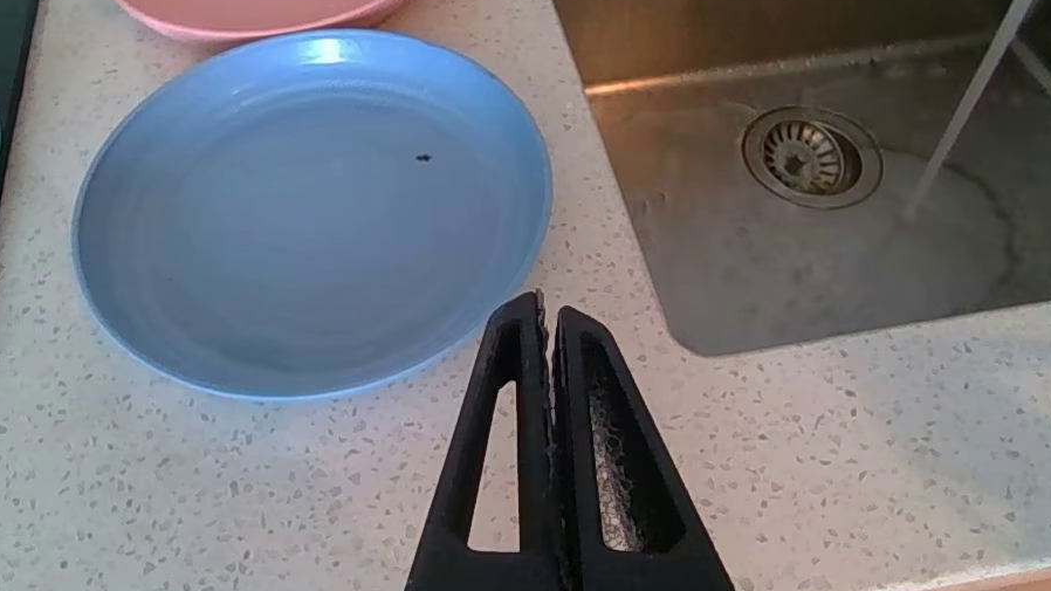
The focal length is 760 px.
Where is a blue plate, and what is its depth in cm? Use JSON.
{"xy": [313, 213], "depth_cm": 34.5}
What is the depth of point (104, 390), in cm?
30.8
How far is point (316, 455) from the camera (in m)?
0.29
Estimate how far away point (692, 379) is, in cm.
30.3
